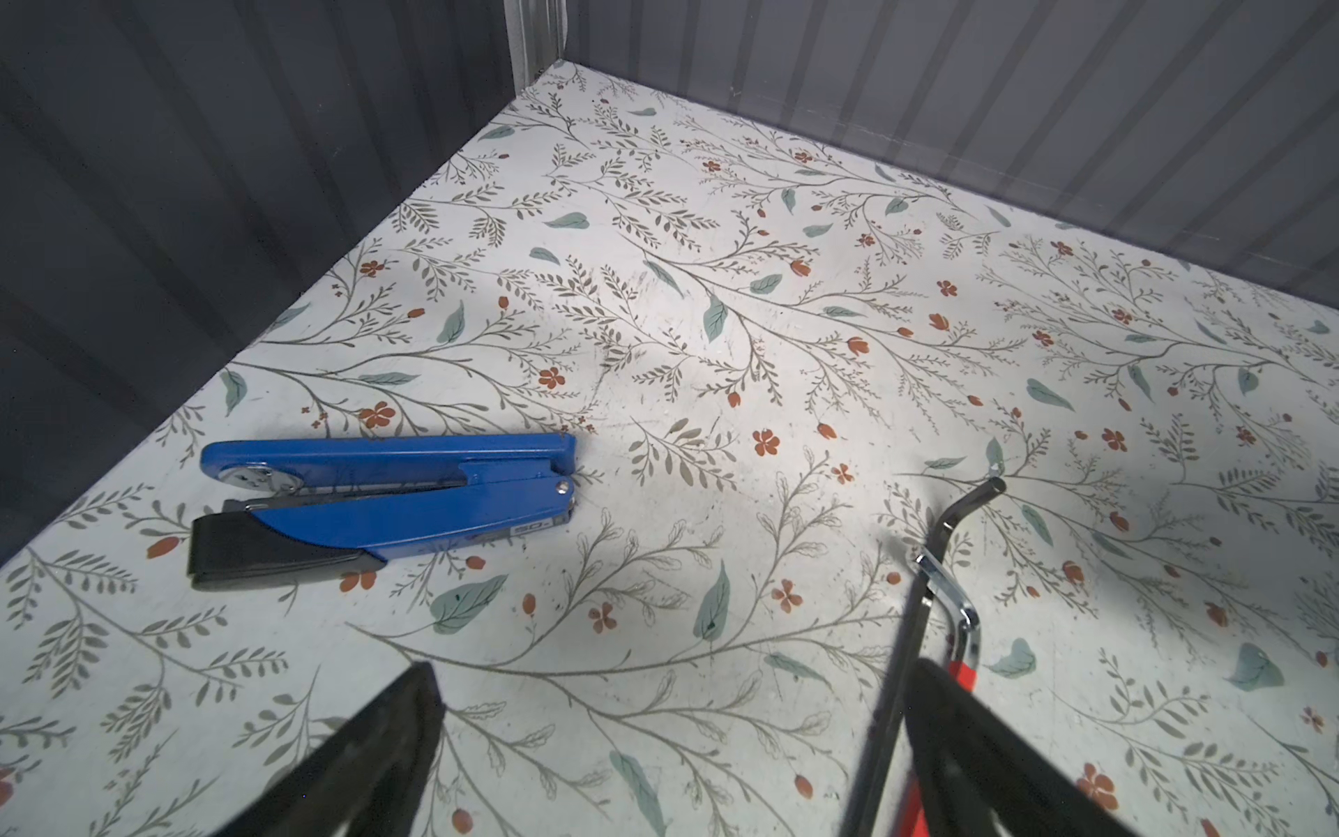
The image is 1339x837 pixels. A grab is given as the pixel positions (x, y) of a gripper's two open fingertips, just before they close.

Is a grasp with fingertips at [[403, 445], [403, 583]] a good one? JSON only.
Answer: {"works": true}

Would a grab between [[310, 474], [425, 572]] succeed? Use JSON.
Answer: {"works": false, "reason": "finger_hits_object"}

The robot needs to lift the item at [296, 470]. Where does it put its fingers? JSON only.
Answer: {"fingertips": [[432, 428], [446, 599]]}

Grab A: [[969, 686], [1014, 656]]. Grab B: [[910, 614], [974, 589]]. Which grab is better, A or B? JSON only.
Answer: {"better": "B", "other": "slips"}

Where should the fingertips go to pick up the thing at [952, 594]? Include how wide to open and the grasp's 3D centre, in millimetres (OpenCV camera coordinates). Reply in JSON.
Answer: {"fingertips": [[906, 638], [986, 580]], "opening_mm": 57, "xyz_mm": [135, 86, 228]}

